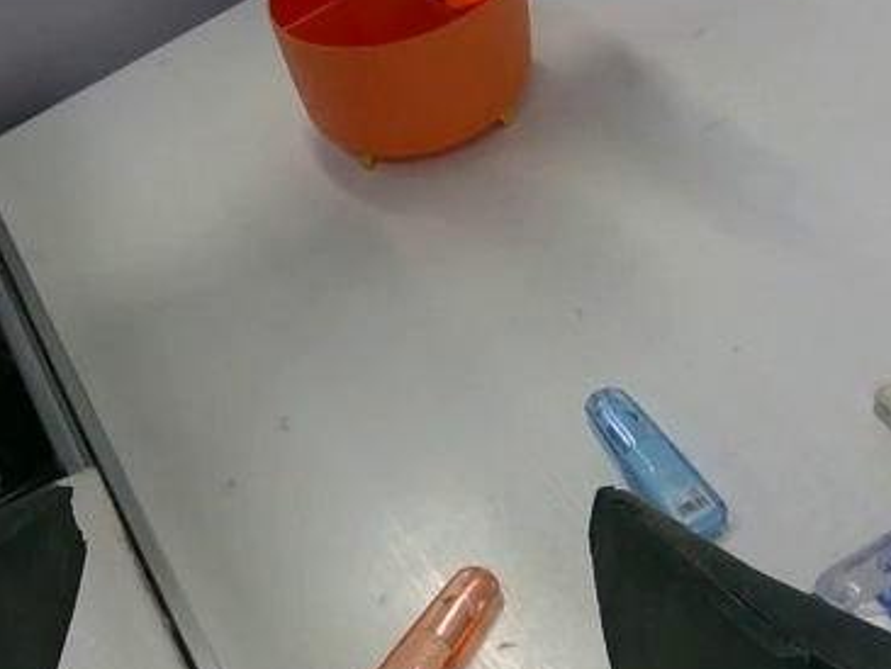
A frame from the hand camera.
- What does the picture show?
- A white tabletop holds an orange divided container and a few small translucent items, including a blue one and a copper-orange one, with dark gripper fingers at the bottom edge.
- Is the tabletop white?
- Yes, it's white.
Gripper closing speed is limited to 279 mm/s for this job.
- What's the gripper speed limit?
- The gripper closing speed limit is 279 mm/s.
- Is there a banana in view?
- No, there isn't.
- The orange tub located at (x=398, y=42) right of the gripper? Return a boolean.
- true
